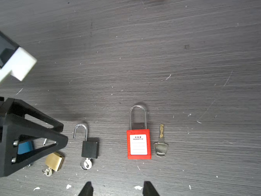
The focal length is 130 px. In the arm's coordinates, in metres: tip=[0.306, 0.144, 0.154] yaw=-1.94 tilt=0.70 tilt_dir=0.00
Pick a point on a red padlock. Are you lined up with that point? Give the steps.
Red padlock: at (138, 146)
Going straight down, the gripper lands at: (140, 158)
Gap right in the image ~ 0.000 m
Gap up in the image ~ 0.022 m
Image right, in the arm's axes = (cos(yaw), sin(yaw)) = (cos(-1.94), sin(-1.94)) = (-0.361, -0.933)
Image up, in the arm's axes = (-sin(yaw), cos(yaw)) = (0.933, -0.361)
Move = gap right * image right + gap up * image up = 0.000 * (-0.361, -0.933) + 0.022 * (0.933, -0.361) = (0.021, -0.008) m
Goal = tip + move = (0.306, 0.144) + (0.021, -0.008) = (0.327, 0.136) m
Distance to move = sqrt(0.021**2 + (-0.008)**2) = 0.022 m
Lined up (within 0.02 m)? 0.022 >= 0.02, so no
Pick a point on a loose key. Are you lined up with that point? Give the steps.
Loose key: at (161, 146)
Going straight down, the gripper lands at: (140, 158)
Gap right in the image ~ 0.037 m
Gap up in the image ~ 0.021 m
Image right, in the arm's axes = (cos(yaw), sin(yaw)) = (cos(-1.94), sin(-1.94)) = (-0.361, -0.933)
Image up, in the arm's axes = (-sin(yaw), cos(yaw)) = (0.933, -0.361)
Move = gap right * image right + gap up * image up = 0.037 * (-0.361, -0.933) + 0.021 * (0.933, -0.361) = (0.006, -0.042) m
Goal = tip + move = (0.306, 0.144) + (0.006, -0.042) = (0.312, 0.102) m
Distance to move = sqrt(0.006**2 + (-0.042)**2) = 0.042 m
Lined up (within 0.02 m)? 0.042 >= 0.02, so no
